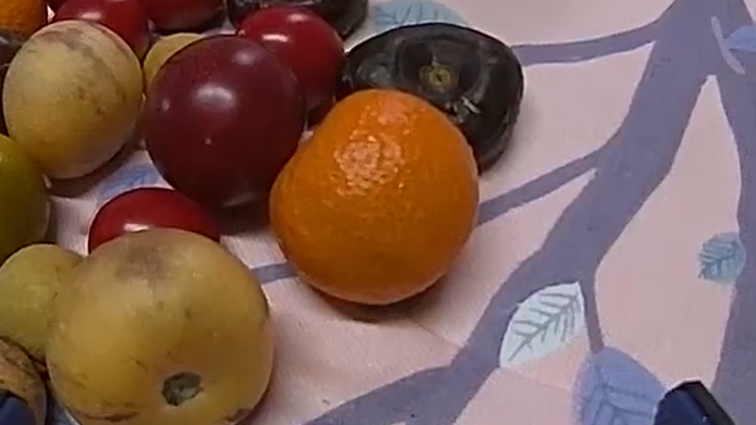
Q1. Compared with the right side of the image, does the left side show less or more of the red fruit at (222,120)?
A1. more

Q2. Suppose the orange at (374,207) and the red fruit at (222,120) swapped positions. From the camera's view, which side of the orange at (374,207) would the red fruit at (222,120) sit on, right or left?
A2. right

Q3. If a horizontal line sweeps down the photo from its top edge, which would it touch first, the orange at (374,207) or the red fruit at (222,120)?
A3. the red fruit

